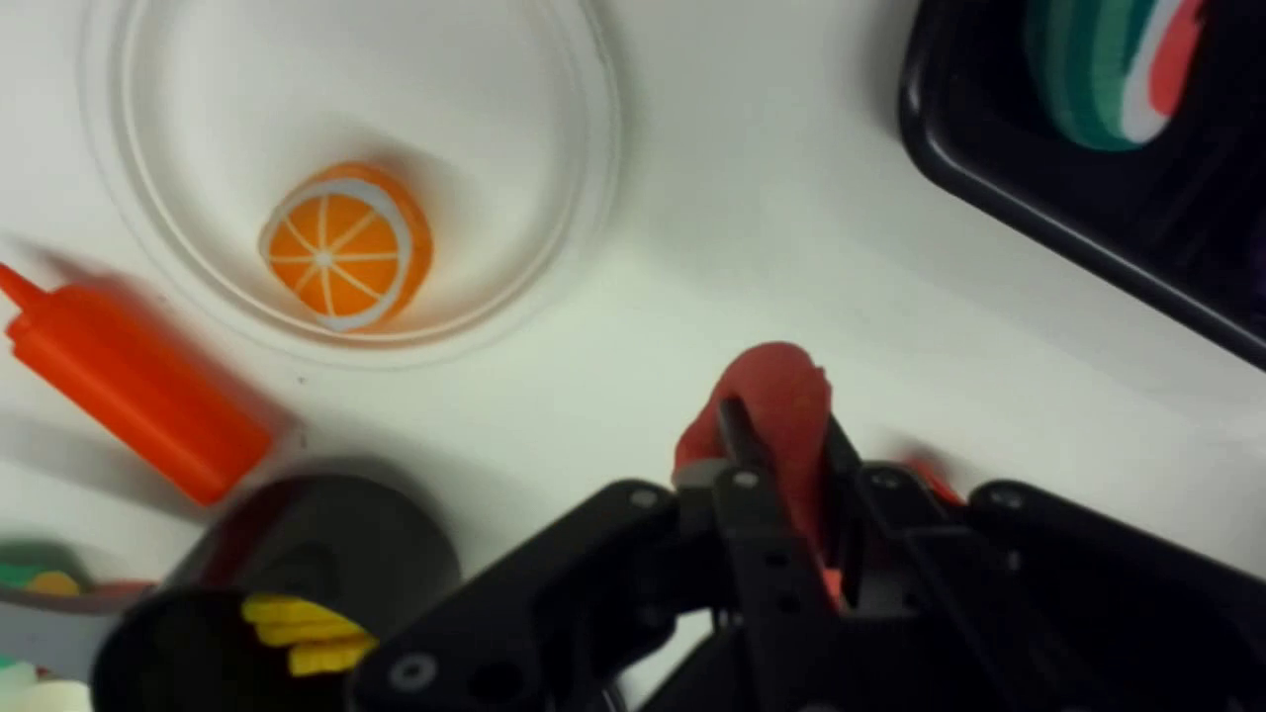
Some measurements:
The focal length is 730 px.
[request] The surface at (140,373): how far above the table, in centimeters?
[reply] Its height is 2.6 cm.
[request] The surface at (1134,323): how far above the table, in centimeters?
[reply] Its height is 0.0 cm.
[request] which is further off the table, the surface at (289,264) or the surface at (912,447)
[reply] It's the surface at (289,264).
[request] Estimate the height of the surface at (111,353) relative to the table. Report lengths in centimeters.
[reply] Its height is 2.7 cm.
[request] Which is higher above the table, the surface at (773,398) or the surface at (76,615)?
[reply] It's the surface at (773,398).
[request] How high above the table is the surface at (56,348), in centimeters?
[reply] Its height is 3.4 cm.
